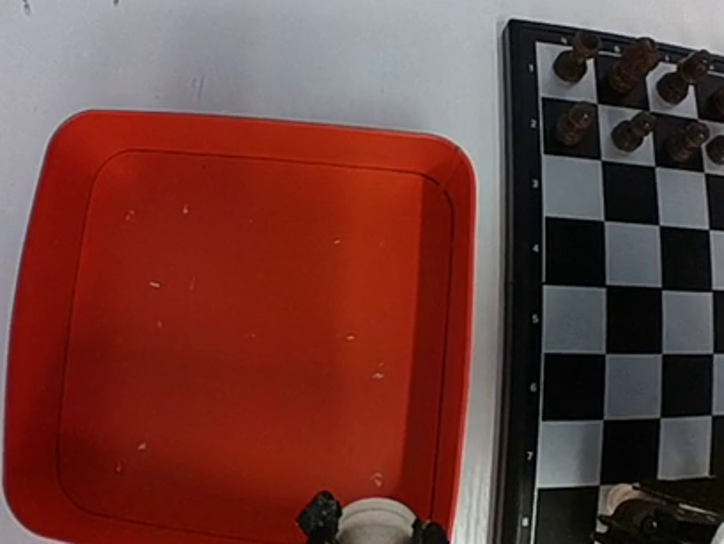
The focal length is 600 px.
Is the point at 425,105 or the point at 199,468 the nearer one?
the point at 199,468

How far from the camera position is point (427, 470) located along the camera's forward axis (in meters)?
0.264

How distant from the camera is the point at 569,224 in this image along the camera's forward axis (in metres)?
0.278

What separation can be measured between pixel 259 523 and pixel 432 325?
0.125m

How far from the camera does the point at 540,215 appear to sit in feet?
0.914

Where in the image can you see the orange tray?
(234, 325)

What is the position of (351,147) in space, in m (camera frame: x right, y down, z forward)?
(-0.005, -0.054, 0.259)

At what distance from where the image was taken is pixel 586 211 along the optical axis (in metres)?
0.280

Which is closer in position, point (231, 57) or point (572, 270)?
point (572, 270)

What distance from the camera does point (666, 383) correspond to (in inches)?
10.51

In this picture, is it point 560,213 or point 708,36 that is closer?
point 560,213

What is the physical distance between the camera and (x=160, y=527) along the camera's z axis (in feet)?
0.858

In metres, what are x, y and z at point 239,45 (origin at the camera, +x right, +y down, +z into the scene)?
(-0.066, -0.122, 0.305)

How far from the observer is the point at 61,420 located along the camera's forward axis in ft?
0.878

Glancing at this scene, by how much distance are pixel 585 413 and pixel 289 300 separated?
0.149m

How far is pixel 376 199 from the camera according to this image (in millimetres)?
290

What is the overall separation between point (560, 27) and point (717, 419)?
22.3cm
